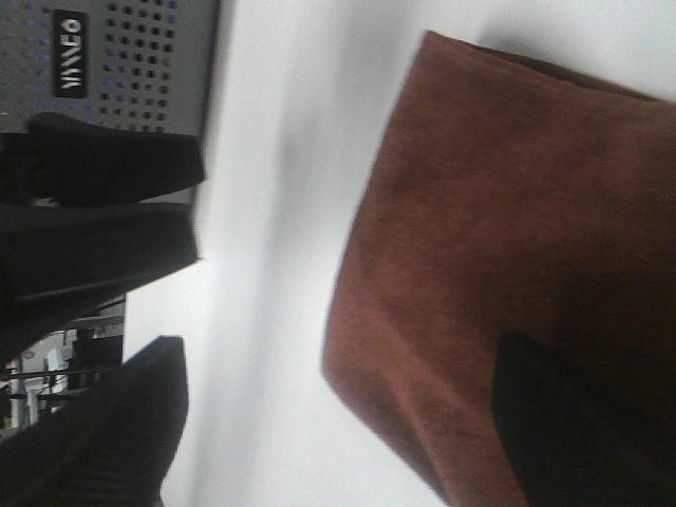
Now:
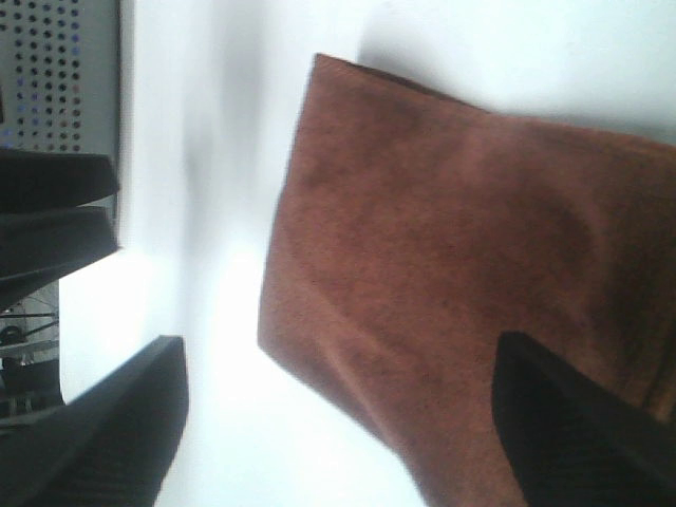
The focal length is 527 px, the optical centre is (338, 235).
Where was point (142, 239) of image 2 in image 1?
[220, 234]
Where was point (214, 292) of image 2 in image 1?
[301, 306]
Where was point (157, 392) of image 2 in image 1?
on the gripper
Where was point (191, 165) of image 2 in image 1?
[287, 153]
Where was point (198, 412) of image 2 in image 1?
[267, 442]
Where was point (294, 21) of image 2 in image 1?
out of view
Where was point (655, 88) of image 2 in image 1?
out of view
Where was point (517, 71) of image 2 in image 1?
out of view
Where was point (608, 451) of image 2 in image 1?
on the gripper
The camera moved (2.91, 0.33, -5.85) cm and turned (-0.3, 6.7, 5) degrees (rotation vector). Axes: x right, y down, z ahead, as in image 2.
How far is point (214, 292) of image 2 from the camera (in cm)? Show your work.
Same point in image 1: (301, 306)
Lens distortion: small
Without the rotation = (301, 306) rotated by (0.3, -6.7, -5) degrees = (245, 310)
Shift in x = 245 - 214 = 31 px
Pixels from centre = 245 - 338 = -93 px
Depth = (focal length * move right - pixels from centre * move ahead) / shift = (527 * 2.91 - (-93) * (-5.85)) / 31 = (1533.57 - 544.05) / 31 = 989.52 / 31 = 31.9 cm
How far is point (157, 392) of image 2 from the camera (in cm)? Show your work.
Same point in image 1: it moves with the camera, so can't triangulate
Estimated depth: about 10.1 cm
